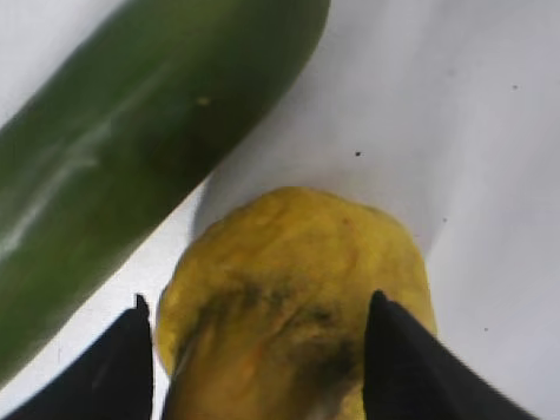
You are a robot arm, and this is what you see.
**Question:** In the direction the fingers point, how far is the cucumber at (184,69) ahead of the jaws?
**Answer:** The along-axis distance from the fingertips to the cucumber at (184,69) works out to 2.4 centimeters.

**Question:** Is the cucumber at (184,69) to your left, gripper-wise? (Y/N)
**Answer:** Y

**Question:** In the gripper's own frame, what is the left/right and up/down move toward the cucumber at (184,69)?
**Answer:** The in-plane displacement from the gripper axis to the cucumber at (184,69) amounts to 1.5 centimeters to the left and 5.2 centimeters up.

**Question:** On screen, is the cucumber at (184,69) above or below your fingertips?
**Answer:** The cucumber at (184,69) appears above the fingertips in the picture.

